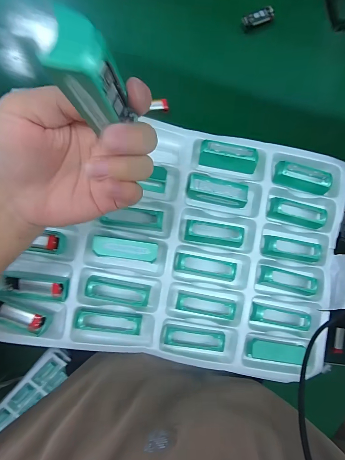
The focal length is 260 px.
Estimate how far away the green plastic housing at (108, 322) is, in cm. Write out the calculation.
Endpoints: (75, 319), (141, 325)
True size ≈ 8.3 cm
Size in pixels = √((141 - 75)² + (325 - 319)²) = 66 px
Depth = focal length · true size / size in pixels = 260 · 8.3 / 66 = 32.7 cm
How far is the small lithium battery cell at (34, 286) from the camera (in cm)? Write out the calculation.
Endpoints: (5, 284), (63, 291)
True size ≈ 7.3 cm
Size in pixels = √((63 - 5)² + (291 - 284)²) = 58 px
Depth = focal length · true size / size in pixels = 260 · 7.3 / 58 = 32.7 cm
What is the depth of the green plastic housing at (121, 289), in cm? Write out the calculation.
Endpoints: (86, 285), (149, 297)
True size ≈ 8.2 cm
Size in pixels = √((149 - 86)² + (297 - 285)²) = 64 px
Depth = focal length · true size / size in pixels = 260 · 8.2 / 64 = 33.3 cm
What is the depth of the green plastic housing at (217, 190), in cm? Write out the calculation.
Endpoints: (187, 184), (247, 198)
True size ≈ 8.4 cm
Size in pixels = √((247 - 187)² + (198 - 184)²) = 62 px
Depth = focal length · true size / size in pixels = 260 · 8.4 / 62 = 35.2 cm
